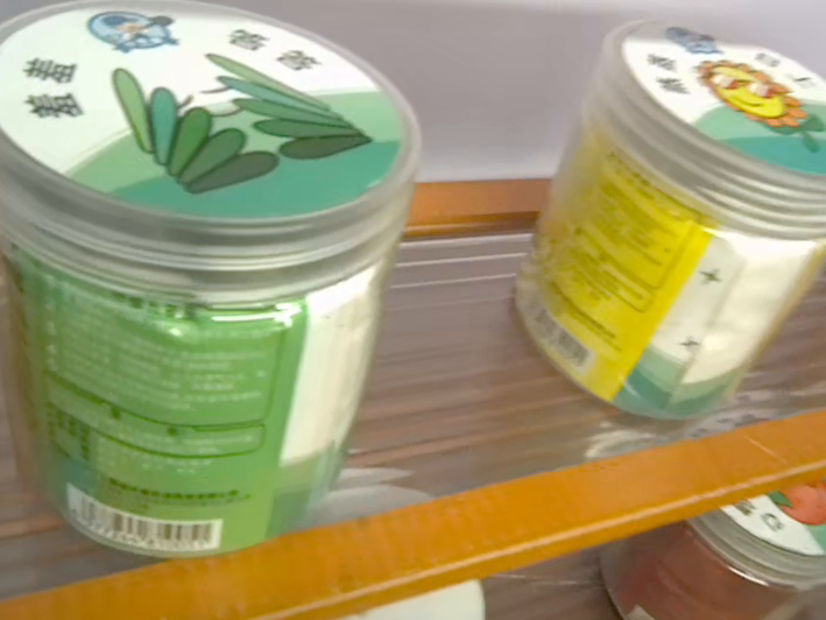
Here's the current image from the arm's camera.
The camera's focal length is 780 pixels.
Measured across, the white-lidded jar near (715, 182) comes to 7.6 centimeters.
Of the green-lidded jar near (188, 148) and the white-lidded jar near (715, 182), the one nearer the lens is the green-lidded jar.
